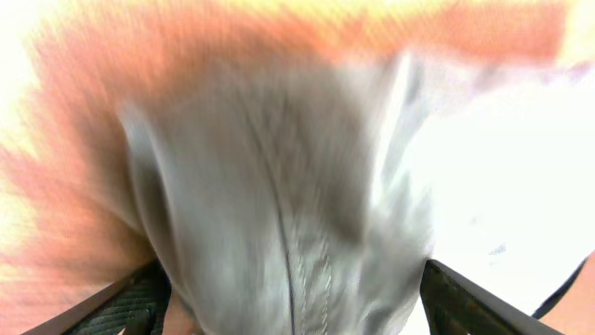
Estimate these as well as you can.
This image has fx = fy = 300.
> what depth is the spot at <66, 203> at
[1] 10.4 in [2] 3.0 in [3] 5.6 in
2
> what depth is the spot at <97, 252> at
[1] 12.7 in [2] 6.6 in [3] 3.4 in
3
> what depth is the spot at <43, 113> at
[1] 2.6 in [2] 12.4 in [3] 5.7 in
1
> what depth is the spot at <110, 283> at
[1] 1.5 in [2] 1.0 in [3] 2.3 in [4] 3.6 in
4
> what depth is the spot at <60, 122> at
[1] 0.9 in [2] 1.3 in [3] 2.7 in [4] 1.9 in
3
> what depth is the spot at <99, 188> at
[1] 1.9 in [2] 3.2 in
2
